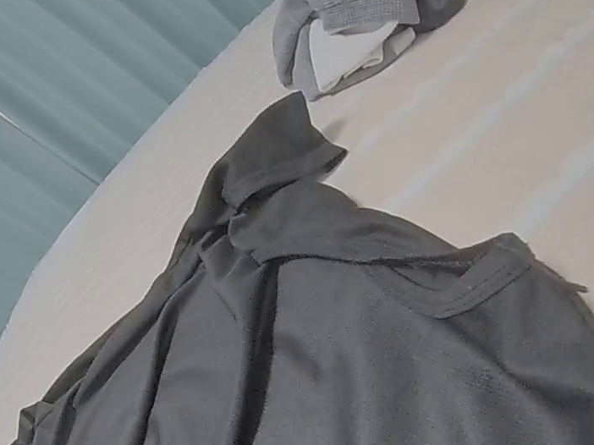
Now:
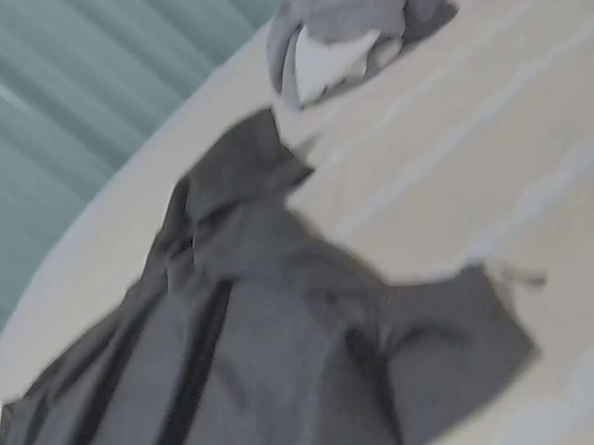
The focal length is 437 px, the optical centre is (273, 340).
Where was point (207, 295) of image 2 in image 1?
[256, 276]
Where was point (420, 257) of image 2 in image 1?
[476, 225]
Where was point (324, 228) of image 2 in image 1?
[372, 205]
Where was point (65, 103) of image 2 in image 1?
[49, 113]
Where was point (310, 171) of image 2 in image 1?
[343, 154]
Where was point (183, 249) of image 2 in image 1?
[217, 237]
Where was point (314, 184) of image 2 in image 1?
[348, 166]
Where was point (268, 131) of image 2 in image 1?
[299, 115]
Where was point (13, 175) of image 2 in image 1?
out of view
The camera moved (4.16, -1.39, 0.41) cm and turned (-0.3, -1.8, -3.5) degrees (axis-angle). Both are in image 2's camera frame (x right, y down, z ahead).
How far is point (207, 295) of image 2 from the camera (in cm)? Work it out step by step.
In image 1: (256, 276)
Lens distortion: small
Without the rotation = (256, 276) rotated by (0.3, 1.8, 3.5) degrees = (274, 273)
Disparity in x = 274 − 207 = 67 px
Pixels from centre = 274 − 273 = 1 px
Depth = (focal length × move right − pixels from centre × move ahead) ÷ disparity = (437 × 4.16 − 1 × 0.41) ÷ 67 = (1817.92 − 0.41) ÷ 67 = 1817.51 ÷ 67 = 27.1 cm
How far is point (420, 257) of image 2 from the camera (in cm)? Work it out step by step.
In image 1: (476, 225)
Lens distortion: too large to triangulate
Estimated depth ≈ 18.1 cm
